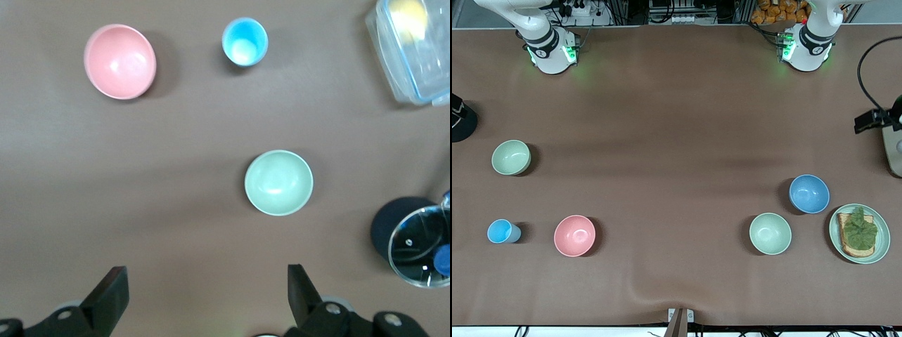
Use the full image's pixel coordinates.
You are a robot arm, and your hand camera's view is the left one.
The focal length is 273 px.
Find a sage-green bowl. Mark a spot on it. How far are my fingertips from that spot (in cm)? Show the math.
Where the fingertips would meet: at (208, 268), depth: about 16.4 cm
Sage-green bowl: at (279, 182), depth: about 59.4 cm
Forward = object depth - fingertip depth = 59.4 - 16.4 = 43.0 cm
Right of the fingertips: about 12.6 cm
Down from the fingertips: about -3.1 cm
Total distance = sqrt(forward^2 + right^2 + down^2) = sqrt(43.0^2 + 12.6^2 + (-3.1)^2) = 44.9 cm
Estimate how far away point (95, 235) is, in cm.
64.1
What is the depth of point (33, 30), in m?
0.56
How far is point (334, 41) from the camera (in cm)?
53.5
